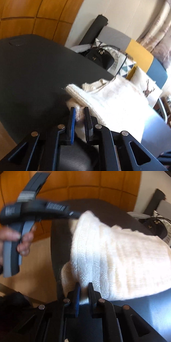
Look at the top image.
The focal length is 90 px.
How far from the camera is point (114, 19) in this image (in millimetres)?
920

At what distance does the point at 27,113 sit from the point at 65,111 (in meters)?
0.107

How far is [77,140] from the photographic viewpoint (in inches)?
7.02

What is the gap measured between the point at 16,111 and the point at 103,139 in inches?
8.53

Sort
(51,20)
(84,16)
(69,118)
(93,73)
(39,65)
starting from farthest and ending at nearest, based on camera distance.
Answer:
(84,16) > (51,20) > (93,73) > (39,65) > (69,118)

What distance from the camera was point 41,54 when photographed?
0.394 meters

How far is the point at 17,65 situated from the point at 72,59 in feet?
0.982

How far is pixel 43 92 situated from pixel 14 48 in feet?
1.241

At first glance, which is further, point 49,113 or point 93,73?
point 93,73

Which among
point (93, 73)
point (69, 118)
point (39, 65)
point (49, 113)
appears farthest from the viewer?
point (93, 73)

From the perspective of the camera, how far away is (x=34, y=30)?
2.065ft

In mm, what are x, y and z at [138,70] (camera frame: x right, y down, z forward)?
(599, -167, 828)

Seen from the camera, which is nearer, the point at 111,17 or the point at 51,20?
the point at 51,20

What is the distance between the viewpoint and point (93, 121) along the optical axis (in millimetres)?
86

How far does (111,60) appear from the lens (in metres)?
0.776

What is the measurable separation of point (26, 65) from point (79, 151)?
36.2 centimetres

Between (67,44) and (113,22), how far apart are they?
85.9 cm

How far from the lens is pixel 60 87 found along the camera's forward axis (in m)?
0.291

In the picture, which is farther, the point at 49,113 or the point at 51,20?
the point at 51,20

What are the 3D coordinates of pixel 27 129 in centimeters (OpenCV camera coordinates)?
(-13.1, 10.2, 14.7)

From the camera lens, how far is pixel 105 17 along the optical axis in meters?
0.947

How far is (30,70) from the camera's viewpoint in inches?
11.21

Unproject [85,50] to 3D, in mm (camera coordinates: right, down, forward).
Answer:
(3, -362, 849)
